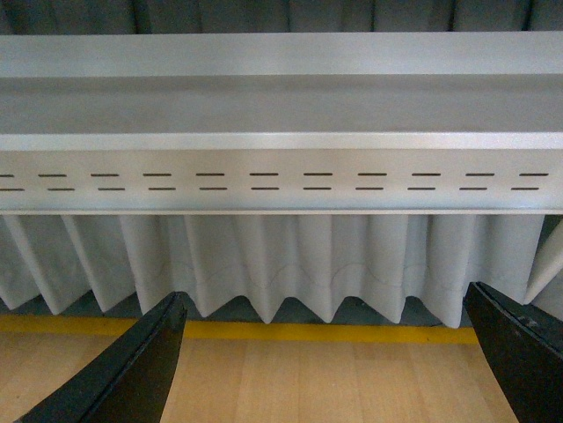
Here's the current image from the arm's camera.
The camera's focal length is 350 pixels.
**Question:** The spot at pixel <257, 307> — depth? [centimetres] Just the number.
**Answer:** 75.6

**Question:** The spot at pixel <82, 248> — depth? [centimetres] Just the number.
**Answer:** 73.8

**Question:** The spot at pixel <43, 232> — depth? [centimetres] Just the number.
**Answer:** 74.7

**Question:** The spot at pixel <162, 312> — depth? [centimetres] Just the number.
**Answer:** 8.7

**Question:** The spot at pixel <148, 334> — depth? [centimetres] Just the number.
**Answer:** 7.9

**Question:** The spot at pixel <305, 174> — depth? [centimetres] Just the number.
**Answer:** 60.2

